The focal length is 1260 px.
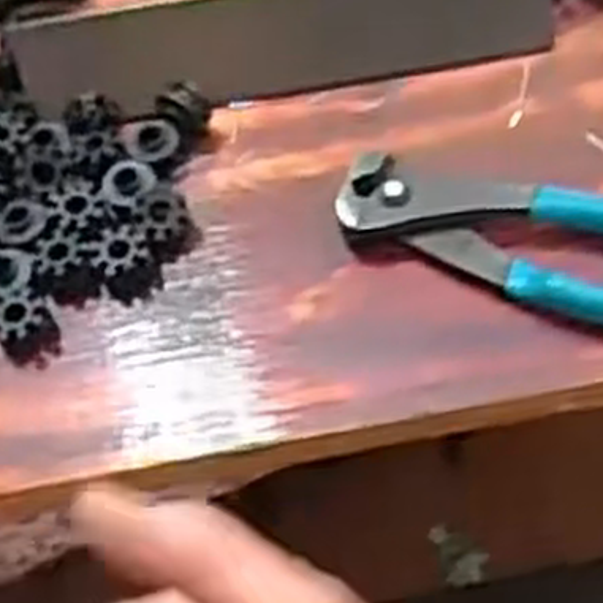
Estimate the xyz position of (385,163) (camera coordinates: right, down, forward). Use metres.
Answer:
(0.029, -0.046, 0.429)

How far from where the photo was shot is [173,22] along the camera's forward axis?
48.1 cm

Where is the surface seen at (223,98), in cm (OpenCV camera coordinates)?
(-2.7, -7.3, 47.5)

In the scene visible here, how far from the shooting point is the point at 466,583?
1.188 meters

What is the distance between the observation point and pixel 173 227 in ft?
1.437

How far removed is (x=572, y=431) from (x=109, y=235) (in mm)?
829

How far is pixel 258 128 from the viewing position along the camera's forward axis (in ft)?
1.533

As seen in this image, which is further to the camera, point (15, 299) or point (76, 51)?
point (76, 51)

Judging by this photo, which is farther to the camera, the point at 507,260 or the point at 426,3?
the point at 426,3

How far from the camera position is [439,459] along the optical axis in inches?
46.87

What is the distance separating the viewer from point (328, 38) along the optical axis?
0.479 metres

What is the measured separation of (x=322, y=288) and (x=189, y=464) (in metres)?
0.074

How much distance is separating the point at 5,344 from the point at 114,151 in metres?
0.080

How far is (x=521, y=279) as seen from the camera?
0.400m

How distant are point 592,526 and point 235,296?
0.838 m

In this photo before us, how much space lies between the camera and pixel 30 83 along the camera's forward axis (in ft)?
1.547

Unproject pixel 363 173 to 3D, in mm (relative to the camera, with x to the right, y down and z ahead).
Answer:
(21, -43, 430)

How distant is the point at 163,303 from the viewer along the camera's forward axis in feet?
1.420

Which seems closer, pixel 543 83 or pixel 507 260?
pixel 507 260

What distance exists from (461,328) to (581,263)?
4.6cm

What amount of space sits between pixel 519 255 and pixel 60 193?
158 mm
